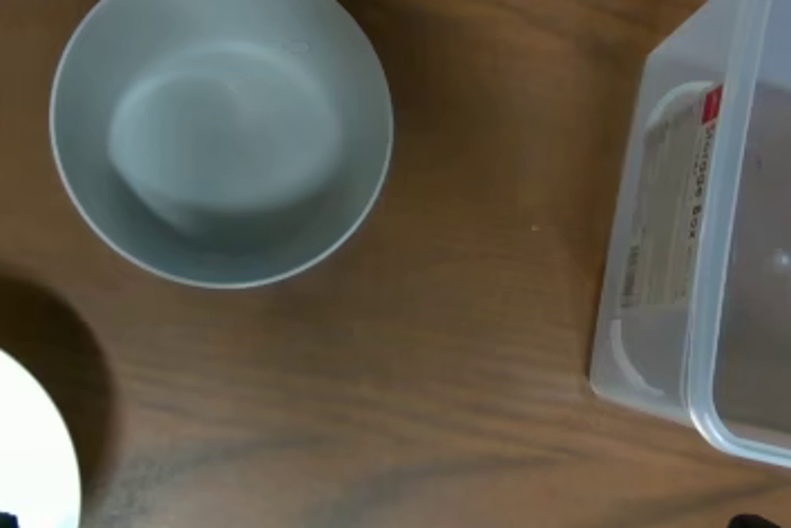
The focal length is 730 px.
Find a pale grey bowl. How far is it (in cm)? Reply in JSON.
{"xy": [222, 101], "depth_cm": 30.1}
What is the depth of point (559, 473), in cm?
31.4
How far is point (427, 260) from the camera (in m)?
0.312
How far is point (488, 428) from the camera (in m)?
0.311
